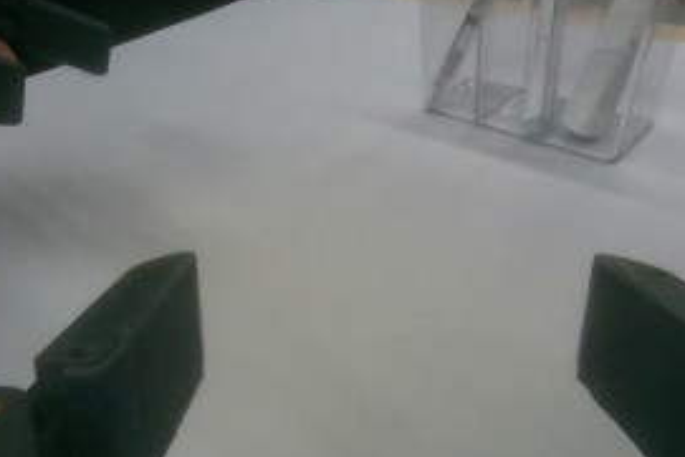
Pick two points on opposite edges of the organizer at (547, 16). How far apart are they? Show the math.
Physical span: about 13.0 cm
Opposite edges: (423, 53), (671, 53)
Apparent span = 671 - 423 = 248 px
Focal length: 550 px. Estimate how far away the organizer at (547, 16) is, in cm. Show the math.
Distance = focal length * physical span / apparent span = 550 * 13.0 / 248 = 28.8 cm
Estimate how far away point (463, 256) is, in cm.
24.5
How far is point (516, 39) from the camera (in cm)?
28.6
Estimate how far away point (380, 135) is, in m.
0.340
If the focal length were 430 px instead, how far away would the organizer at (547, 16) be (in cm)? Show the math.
Distance = focal length * physical span / apparent span = 430 * 13.0 / 248 = 22.5 cm
